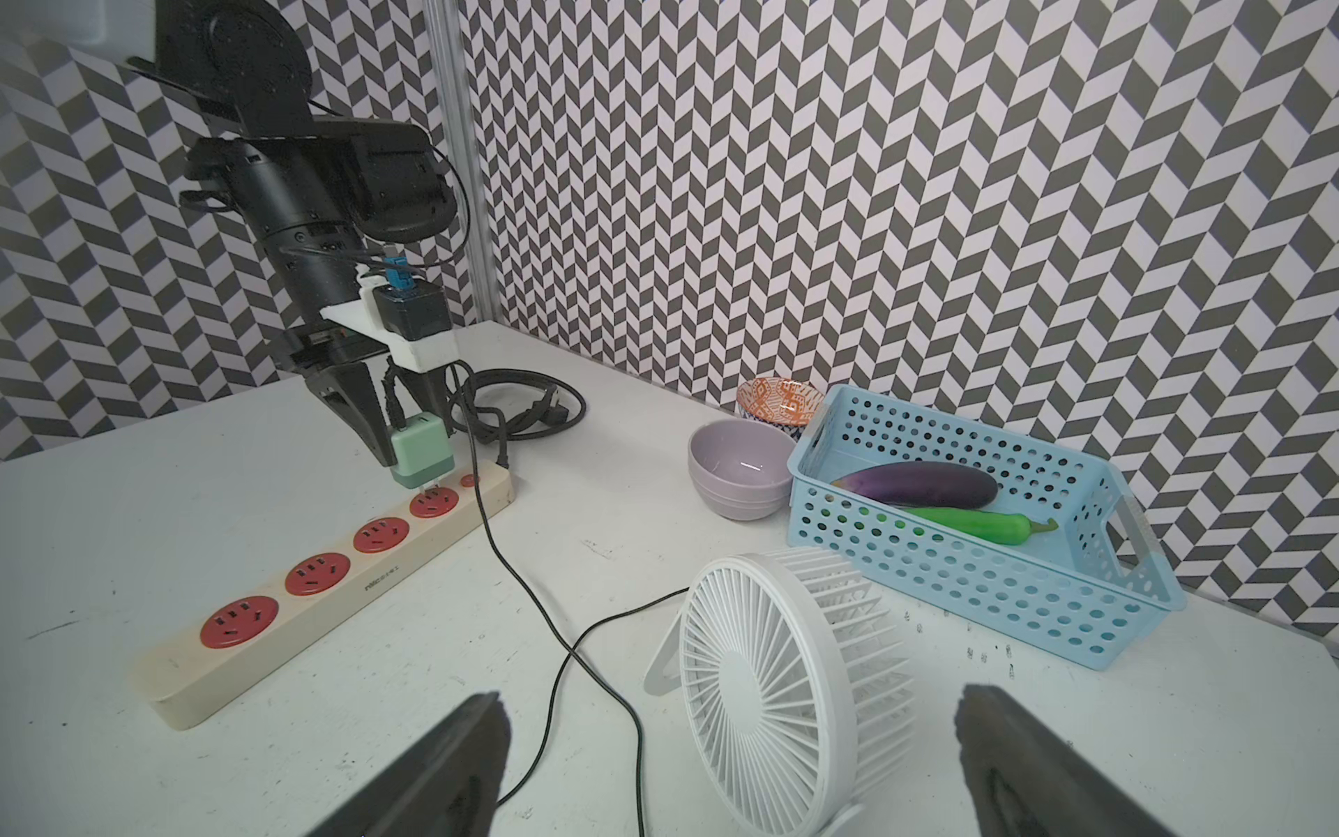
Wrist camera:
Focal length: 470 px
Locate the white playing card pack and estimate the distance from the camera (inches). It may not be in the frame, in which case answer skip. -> skip
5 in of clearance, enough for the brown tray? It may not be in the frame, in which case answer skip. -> skip
Find the cream power strip. Give the pixel, then the depth in inches. It may not be in the frame, in which case answer skip. -> (x=384, y=580), 14.1 in
